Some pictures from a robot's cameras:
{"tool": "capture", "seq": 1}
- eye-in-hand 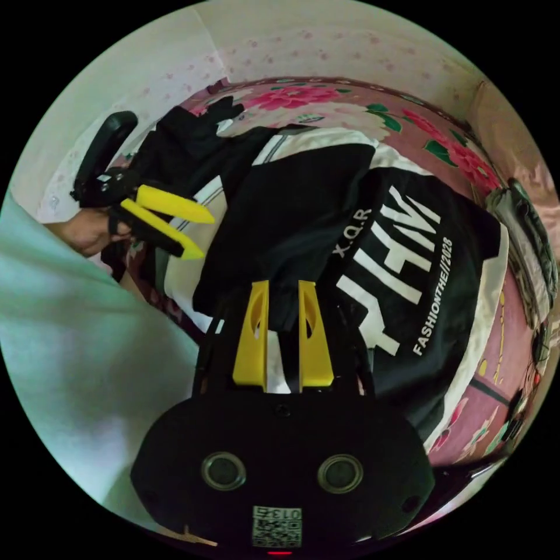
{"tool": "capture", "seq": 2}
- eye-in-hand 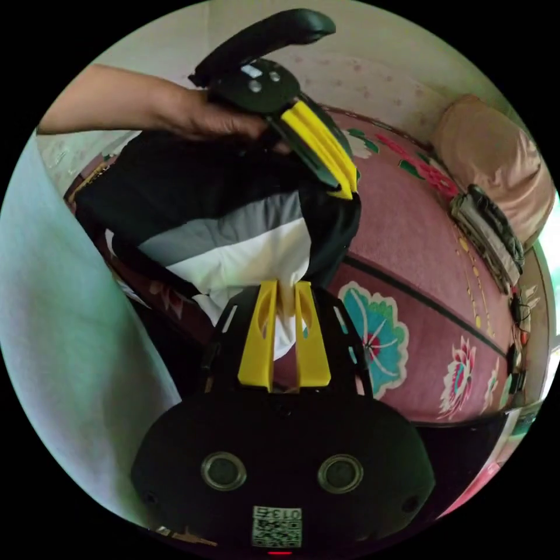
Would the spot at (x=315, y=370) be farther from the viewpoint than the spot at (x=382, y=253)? No.
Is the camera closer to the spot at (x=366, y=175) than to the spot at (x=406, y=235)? No.
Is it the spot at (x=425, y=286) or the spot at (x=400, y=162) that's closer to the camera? The spot at (x=425, y=286).
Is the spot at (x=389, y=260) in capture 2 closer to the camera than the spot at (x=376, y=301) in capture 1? No.
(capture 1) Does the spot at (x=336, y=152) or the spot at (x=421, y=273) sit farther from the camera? The spot at (x=336, y=152).
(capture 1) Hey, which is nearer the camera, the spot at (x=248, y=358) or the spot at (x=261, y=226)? The spot at (x=248, y=358).
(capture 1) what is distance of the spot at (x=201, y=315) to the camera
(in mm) 202 millimeters.
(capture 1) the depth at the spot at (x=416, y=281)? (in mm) 179 millimeters.
